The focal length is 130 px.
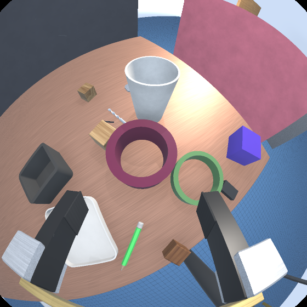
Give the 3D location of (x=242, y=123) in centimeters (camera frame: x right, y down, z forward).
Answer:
(23.1, -7.9, 27.5)

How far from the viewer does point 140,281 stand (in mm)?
772

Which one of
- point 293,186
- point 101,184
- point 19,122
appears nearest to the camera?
point 101,184

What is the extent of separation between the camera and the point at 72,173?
20.9cm

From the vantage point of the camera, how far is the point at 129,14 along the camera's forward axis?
30.0cm

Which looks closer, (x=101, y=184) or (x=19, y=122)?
(x=101, y=184)

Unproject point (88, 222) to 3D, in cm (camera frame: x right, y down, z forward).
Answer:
(-11.3, 11.8, 18.2)

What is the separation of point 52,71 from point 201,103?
0.513 m

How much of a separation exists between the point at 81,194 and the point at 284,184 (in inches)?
89.69

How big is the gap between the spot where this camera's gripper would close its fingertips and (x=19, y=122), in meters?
0.442

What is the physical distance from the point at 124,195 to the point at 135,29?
2.113 feet

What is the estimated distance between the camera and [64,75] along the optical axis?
0.295 m

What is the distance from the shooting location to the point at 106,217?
191 millimetres

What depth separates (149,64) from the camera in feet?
0.587

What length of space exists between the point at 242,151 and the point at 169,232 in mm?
191

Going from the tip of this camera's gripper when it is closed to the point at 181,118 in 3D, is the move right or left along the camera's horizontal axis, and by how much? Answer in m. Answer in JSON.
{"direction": "right", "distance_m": 0.069}

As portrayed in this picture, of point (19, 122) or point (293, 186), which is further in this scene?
point (293, 186)

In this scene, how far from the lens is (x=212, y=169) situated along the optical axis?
224 millimetres

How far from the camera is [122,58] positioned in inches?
12.79

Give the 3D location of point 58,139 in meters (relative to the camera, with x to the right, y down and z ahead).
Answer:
(-0.206, -0.030, 0.228)

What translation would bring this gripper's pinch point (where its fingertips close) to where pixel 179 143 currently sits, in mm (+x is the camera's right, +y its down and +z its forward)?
(59, -56, 154)

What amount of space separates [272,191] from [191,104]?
1763mm

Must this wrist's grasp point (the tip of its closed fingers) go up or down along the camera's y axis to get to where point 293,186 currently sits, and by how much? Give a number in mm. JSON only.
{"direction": "down", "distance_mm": 484}

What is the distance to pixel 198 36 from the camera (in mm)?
398

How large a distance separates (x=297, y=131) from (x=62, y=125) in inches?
79.35

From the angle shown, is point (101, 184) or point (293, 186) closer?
point (101, 184)

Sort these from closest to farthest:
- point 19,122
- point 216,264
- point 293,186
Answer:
point 216,264, point 19,122, point 293,186
